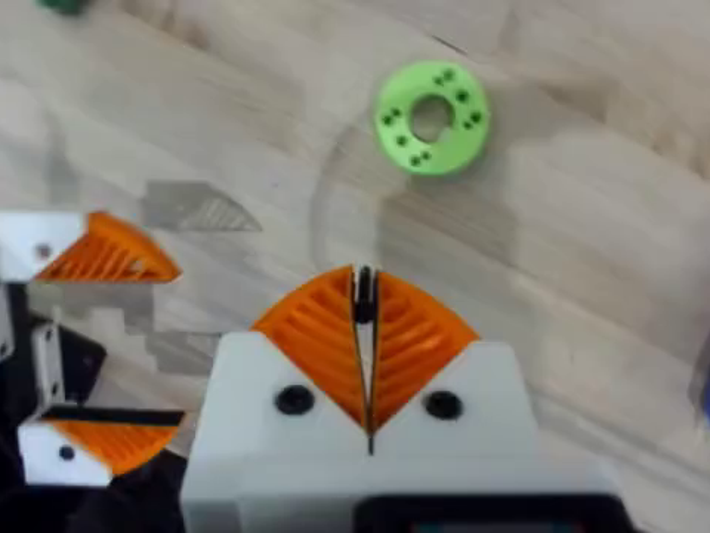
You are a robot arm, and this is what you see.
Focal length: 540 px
Depth to point (522, 187), please. Give it in m.

0.452 metres

What's the distance to point (315, 128) from the camera position in m?

0.451 metres

Can you measure point (308, 221) to point (361, 199) in m?

0.050 metres

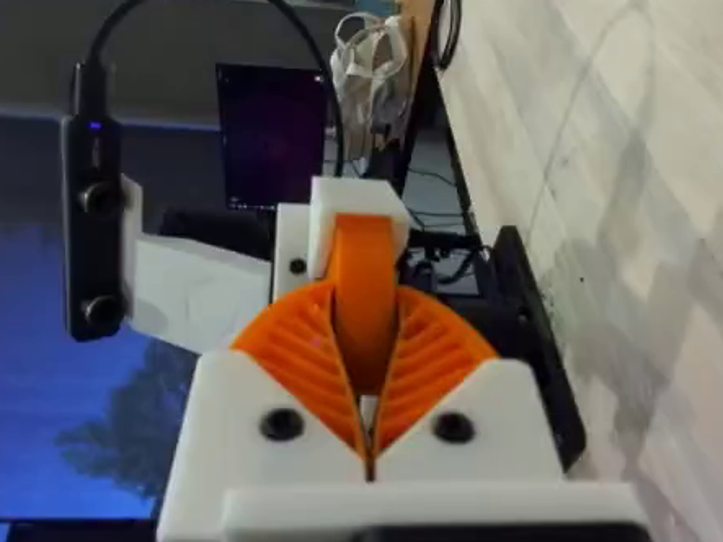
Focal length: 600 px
Depth to point (510, 124), please. Give it in m.

0.531 metres

What's the distance to point (278, 118) from the camera position in m?

1.909 metres

Can you measure point (278, 118) to point (366, 113) in m?

0.540 metres

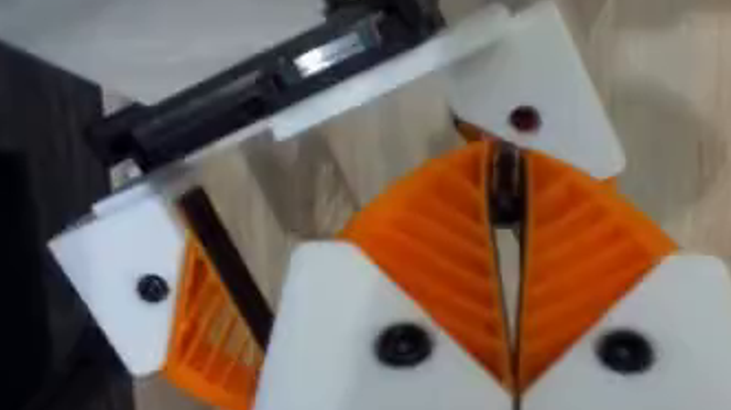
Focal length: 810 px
Depth to point (688, 406), please. Give it in m.

0.117 metres

What's the distance to point (375, 150) from the camera position in m?

0.430 metres

Can you measure point (49, 292) to point (437, 177) in m?

1.440 metres

